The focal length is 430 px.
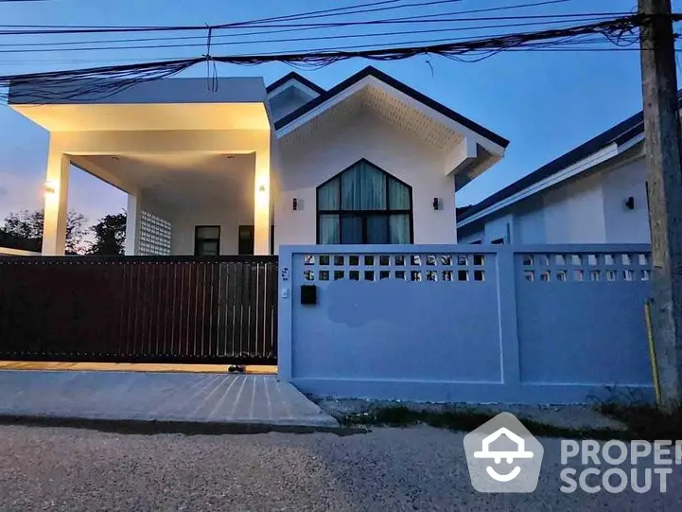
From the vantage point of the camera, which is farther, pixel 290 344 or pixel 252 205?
pixel 252 205

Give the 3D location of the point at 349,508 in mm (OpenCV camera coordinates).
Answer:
(40, 1472, 2530)

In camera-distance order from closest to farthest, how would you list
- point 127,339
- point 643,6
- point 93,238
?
1. point 643,6
2. point 127,339
3. point 93,238

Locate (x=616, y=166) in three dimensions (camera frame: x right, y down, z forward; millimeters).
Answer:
(4833, -1597, 8169)

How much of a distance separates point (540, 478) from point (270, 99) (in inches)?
395

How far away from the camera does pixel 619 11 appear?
18.1ft

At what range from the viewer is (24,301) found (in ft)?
19.2

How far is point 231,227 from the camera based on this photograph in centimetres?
1257

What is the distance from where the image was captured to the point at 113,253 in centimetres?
2341

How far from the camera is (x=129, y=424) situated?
3925mm

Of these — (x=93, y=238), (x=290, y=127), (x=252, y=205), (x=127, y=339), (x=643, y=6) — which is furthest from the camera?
(x=93, y=238)

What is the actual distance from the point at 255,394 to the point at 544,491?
2.97 metres

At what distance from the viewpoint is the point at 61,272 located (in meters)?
5.93

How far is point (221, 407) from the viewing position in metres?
4.38

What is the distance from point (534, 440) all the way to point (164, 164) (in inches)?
324

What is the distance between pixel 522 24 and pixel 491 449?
563cm

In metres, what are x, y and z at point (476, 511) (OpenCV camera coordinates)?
(0.78, 1.49, 2.61)

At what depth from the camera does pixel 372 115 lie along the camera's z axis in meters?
8.99

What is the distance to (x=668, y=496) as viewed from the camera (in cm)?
299

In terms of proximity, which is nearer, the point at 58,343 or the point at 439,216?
the point at 58,343

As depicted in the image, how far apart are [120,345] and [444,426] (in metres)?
4.41

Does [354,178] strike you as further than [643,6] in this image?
Yes

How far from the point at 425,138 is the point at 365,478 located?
719cm
